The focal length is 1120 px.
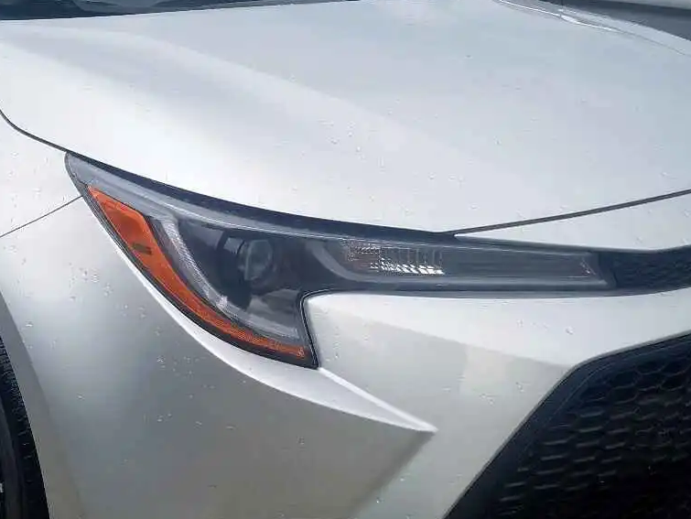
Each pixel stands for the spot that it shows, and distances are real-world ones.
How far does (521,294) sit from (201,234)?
1.47ft

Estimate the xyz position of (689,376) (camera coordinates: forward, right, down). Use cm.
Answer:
(165, 48, 16)

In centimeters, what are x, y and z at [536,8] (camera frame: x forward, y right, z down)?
(271, 45, -59)

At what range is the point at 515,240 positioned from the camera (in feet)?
5.19

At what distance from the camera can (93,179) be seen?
1.67m

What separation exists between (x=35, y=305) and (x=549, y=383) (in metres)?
0.75

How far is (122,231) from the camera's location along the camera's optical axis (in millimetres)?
1612

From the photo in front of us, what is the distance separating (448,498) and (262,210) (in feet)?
1.51

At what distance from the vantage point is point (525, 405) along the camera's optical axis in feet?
4.94

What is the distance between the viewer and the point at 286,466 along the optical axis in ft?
5.02

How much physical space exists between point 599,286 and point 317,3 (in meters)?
1.09

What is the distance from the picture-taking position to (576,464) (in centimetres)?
158

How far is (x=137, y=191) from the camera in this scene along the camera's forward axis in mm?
1625

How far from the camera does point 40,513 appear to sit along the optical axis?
1.80 meters

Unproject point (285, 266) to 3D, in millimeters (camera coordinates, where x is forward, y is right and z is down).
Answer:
(1550, -85, 10)

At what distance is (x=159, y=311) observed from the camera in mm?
1563
